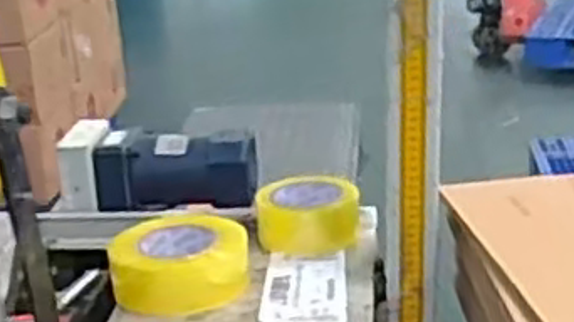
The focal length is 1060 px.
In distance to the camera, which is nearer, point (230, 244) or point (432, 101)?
point (432, 101)

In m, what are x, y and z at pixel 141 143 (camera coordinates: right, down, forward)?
(-0.179, -0.022, 1.318)

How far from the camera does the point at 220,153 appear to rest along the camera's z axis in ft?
4.222

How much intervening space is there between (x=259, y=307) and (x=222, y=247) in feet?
0.299

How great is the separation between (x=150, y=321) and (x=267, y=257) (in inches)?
6.39

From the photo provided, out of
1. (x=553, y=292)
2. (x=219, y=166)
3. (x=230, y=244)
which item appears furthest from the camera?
(x=219, y=166)

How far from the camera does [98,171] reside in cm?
131.3

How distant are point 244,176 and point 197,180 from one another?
2.24 inches

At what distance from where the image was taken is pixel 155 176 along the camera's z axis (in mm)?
1288

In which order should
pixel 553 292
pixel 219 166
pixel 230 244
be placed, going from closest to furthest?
1. pixel 553 292
2. pixel 230 244
3. pixel 219 166

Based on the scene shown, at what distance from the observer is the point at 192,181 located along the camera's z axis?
1.290m

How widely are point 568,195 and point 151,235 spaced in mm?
422

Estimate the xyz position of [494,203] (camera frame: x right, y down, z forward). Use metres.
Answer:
(0.203, 0.042, 1.040)

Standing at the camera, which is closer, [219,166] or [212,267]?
[212,267]

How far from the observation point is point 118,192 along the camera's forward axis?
131.5 cm

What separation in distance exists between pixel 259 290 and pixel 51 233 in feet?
1.108

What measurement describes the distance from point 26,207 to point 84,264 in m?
0.382

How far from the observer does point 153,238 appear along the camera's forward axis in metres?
1.089

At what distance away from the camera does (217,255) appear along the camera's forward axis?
42.28 inches

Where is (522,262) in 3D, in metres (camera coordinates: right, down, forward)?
(0.203, 0.087, 0.910)

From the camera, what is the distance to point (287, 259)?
1124 millimetres

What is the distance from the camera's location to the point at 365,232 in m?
1.161

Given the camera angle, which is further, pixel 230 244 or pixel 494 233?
pixel 230 244
